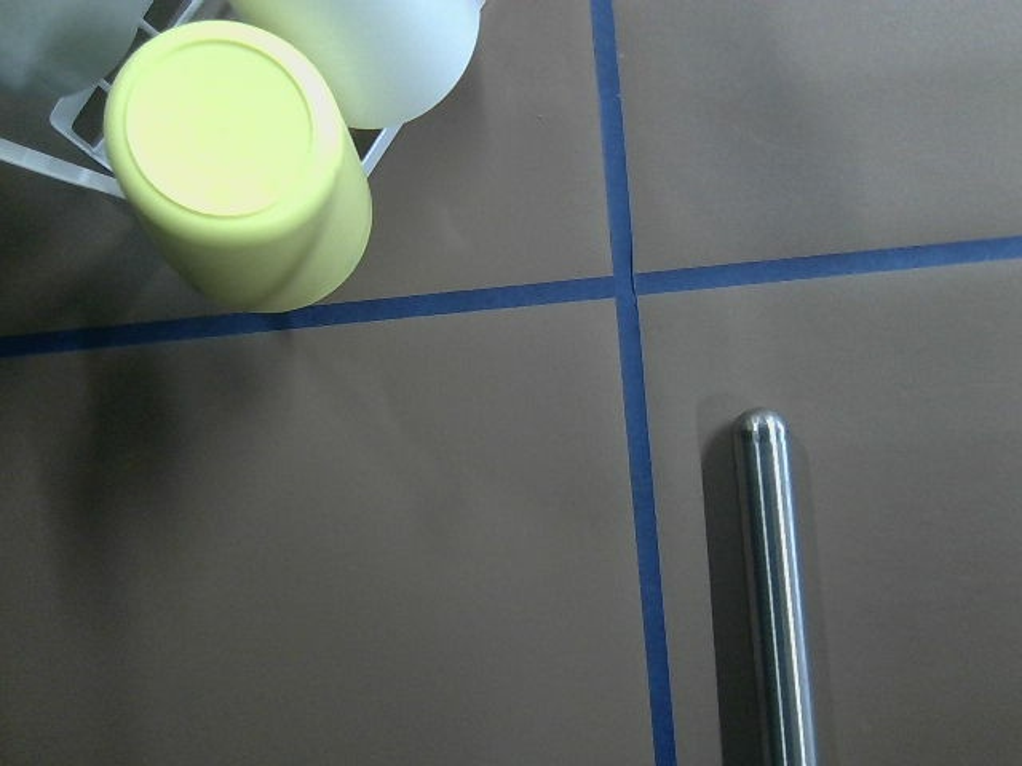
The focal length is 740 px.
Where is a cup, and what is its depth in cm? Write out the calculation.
Pixel: (232, 152)
Endpoints: (138, 214), (340, 119)
Size in pixels = √((340 - 138)² + (214 - 119)²) = 223 px
Physical size ≈ 5.5 cm
Depth = focal length · physical size / size in pixels = 740 · 5.5 / 223 = 18.3 cm
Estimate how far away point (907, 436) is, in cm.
33.0
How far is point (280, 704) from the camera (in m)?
0.35
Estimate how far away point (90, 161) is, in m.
0.34
